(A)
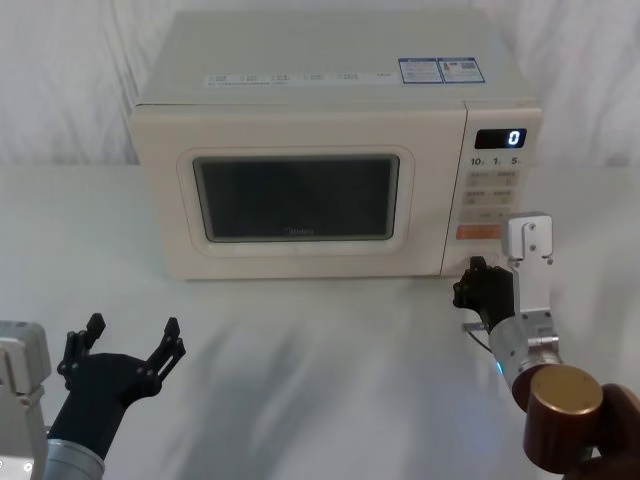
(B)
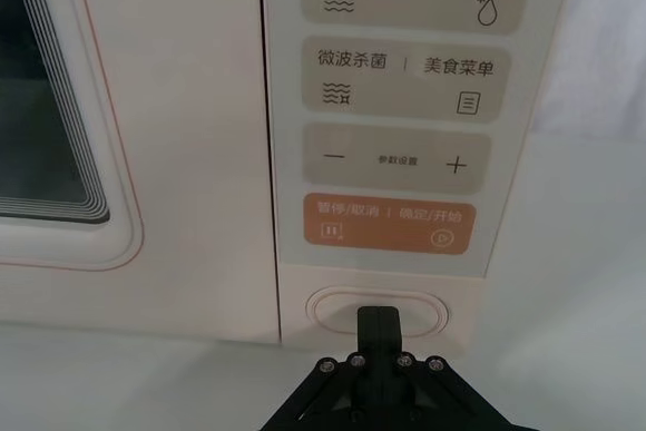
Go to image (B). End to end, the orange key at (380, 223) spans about 5.9 cm.
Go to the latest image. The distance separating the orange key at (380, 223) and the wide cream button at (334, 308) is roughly 4.9 cm.
